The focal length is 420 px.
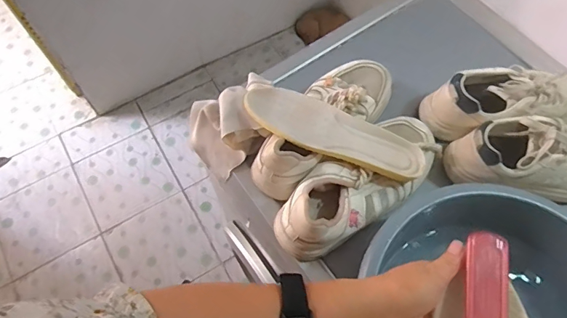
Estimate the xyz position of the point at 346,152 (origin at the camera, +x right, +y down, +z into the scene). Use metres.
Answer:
(0.079, -0.009, 0.529)

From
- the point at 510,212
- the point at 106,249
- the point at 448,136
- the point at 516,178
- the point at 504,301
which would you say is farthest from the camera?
the point at 106,249

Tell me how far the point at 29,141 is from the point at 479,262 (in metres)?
1.558

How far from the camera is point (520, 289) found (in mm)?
547

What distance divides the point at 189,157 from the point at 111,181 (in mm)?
275

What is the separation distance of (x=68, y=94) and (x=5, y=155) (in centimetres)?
30.3

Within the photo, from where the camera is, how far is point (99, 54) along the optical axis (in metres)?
1.477

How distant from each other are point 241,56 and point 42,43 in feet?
2.267

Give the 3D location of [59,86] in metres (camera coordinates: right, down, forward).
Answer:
(-0.839, -0.273, 1.568)

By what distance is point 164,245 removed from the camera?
55.27 inches

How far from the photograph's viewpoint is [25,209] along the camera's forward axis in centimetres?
141.2

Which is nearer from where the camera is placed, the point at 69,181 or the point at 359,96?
the point at 359,96

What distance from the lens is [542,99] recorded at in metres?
0.571

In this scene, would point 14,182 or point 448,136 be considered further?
point 14,182

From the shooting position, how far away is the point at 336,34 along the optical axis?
707 mm

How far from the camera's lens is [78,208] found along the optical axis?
1421 millimetres

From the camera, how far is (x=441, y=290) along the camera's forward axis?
0.379 m

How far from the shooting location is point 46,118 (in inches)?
59.87

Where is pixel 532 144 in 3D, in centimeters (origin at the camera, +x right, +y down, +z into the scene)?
(32.2, -1.8, 54.2)

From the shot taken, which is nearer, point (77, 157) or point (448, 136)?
point (448, 136)

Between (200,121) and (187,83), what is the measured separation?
3.484 ft

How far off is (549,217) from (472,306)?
0.174 meters

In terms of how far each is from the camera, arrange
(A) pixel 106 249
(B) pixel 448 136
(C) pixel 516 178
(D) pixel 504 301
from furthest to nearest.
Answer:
(A) pixel 106 249 → (B) pixel 448 136 → (C) pixel 516 178 → (D) pixel 504 301
